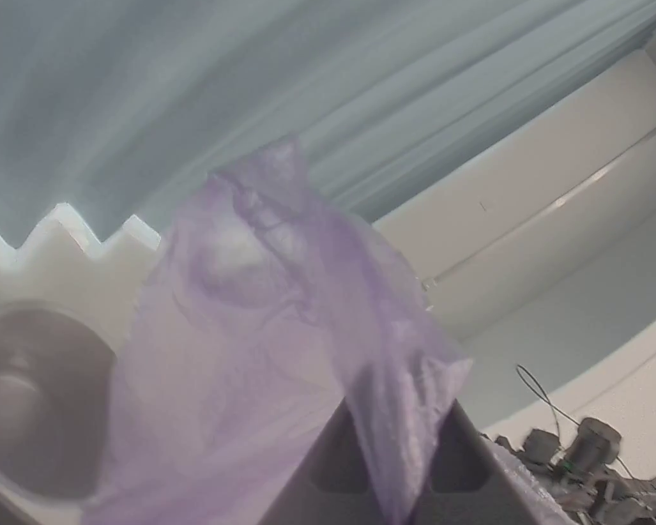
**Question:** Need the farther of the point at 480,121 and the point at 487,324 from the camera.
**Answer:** the point at 487,324

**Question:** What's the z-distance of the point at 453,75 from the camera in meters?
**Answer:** approximately 0.71 meters

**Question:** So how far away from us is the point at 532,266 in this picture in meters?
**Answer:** approximately 1.92 meters

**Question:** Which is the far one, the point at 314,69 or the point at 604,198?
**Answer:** the point at 604,198

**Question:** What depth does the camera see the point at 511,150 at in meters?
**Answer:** approximately 1.75 meters

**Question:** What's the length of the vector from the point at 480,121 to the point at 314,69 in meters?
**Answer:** approximately 1.01 meters

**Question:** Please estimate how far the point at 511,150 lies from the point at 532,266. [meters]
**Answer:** approximately 0.78 meters

